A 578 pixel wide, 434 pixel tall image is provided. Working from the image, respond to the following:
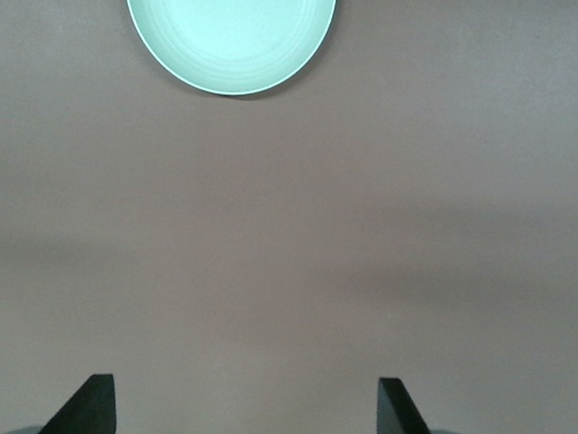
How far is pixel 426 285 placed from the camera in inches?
23.30

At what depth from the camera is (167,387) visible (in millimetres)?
624

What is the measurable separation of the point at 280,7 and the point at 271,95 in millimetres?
95

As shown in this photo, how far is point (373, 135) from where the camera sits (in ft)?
1.777

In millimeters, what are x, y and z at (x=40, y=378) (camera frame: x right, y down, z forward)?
(-352, 228, 617)

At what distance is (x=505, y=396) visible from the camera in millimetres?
636

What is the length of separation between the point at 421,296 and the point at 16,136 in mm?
550

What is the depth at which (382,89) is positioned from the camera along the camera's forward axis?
1.734 ft

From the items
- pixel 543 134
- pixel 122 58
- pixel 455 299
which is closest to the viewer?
pixel 122 58

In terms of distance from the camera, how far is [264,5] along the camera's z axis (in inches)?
19.66

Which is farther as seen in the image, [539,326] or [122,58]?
[539,326]

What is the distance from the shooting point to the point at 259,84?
1.664 feet

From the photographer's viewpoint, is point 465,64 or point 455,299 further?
point 455,299

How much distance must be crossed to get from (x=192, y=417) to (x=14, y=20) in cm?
55.9

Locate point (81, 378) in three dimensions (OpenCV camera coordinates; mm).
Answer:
(-294, 228, 618)

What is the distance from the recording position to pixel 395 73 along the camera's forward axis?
52.4 centimetres

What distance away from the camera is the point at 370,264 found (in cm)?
58.3

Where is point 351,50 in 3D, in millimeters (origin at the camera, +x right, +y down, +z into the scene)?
(71, -192, 517)

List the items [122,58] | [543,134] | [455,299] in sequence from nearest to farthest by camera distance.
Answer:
[122,58]
[543,134]
[455,299]

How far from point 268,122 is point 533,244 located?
1.229 feet

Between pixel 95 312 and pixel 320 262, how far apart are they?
310 millimetres

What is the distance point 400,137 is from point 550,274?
0.276m

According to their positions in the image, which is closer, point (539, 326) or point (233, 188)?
point (233, 188)
